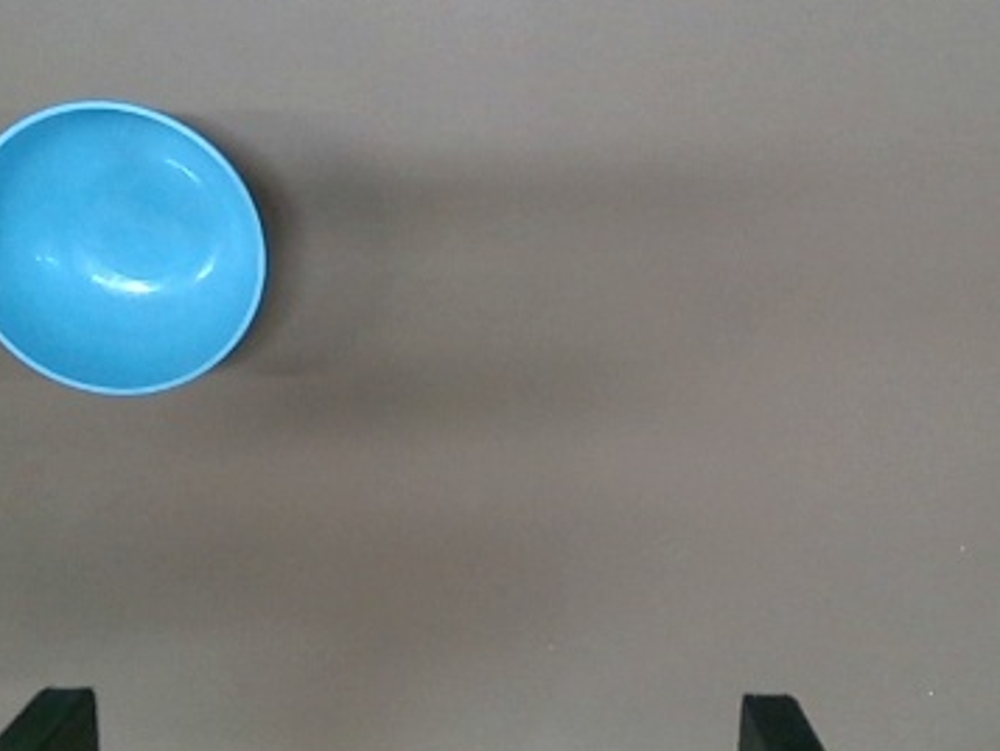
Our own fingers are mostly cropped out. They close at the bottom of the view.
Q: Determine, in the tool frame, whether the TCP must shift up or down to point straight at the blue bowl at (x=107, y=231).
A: up
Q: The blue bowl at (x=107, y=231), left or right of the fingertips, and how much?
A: left 0.176 m
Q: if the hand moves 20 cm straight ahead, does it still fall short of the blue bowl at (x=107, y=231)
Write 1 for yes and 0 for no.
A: 1
